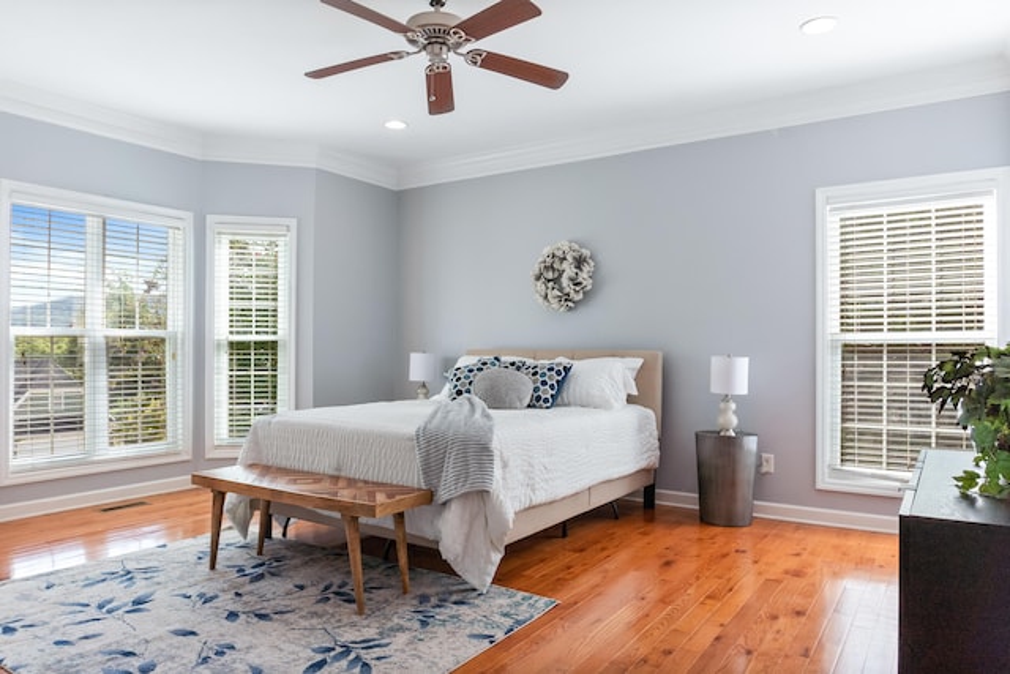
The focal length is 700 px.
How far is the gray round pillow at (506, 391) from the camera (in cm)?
431.2
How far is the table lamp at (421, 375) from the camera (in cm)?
564.1
